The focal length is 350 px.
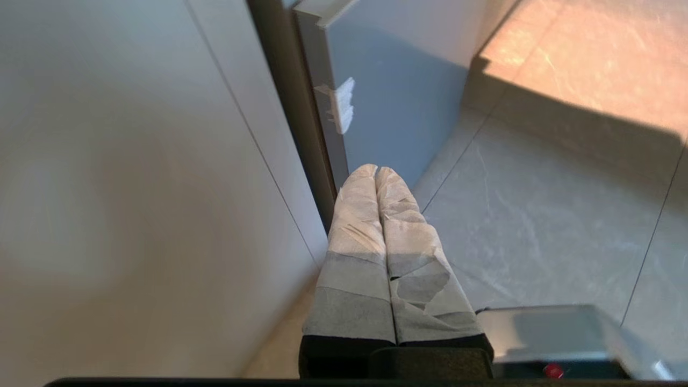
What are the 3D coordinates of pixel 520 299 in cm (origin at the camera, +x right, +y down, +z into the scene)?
(50.7, 30.0, 101.2)

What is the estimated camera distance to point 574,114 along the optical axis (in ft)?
4.347

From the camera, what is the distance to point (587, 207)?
113.5 centimetres

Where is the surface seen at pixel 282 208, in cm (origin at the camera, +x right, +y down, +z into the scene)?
(-12.8, 2.4, 70.0)

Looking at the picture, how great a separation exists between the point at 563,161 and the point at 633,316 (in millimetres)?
531

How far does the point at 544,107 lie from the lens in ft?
4.451

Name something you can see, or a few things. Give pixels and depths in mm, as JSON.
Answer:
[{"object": "tiled floor", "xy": [537, 215], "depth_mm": 1138}]

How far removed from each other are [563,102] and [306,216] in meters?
1.162

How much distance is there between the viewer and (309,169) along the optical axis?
727mm

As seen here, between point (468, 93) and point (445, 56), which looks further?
point (468, 93)

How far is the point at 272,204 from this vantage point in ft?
2.158

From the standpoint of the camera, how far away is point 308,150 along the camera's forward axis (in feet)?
2.200

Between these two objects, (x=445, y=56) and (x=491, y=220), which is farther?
(x=491, y=220)

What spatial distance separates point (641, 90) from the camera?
53.27 inches

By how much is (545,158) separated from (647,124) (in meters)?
0.417

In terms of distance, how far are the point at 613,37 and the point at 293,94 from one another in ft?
5.441

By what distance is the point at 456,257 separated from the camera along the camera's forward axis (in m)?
1.096
